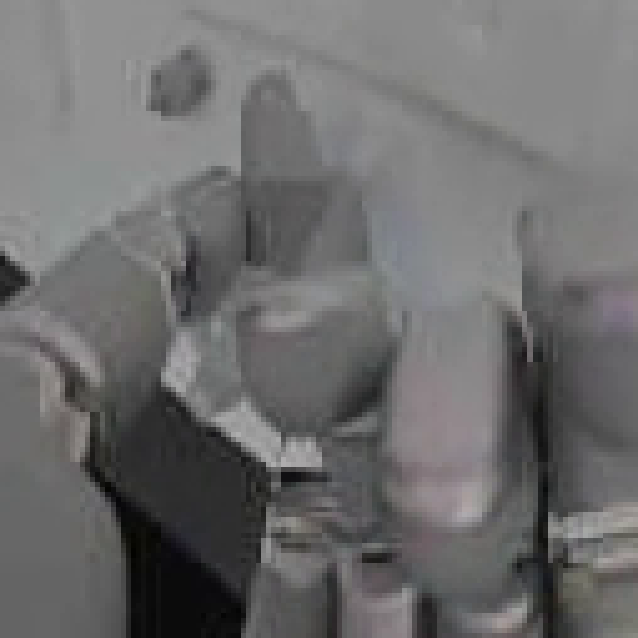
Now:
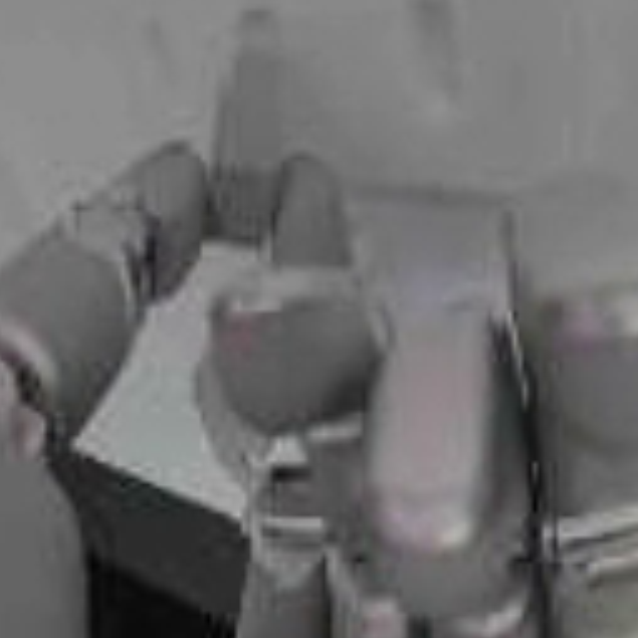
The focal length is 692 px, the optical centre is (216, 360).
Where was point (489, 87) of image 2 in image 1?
[522, 32]
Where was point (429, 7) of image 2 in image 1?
out of view
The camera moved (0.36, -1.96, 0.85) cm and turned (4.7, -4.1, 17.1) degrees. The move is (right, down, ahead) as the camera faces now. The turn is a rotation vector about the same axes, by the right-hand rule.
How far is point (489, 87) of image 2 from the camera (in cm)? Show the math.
Match in image 1: (522, 32)
Lens distortion: too large to triangulate
Depth: about 11.7 cm
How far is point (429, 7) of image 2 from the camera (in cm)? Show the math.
Match in image 1: out of view, so can't triangulate
Depth: about 11.5 cm
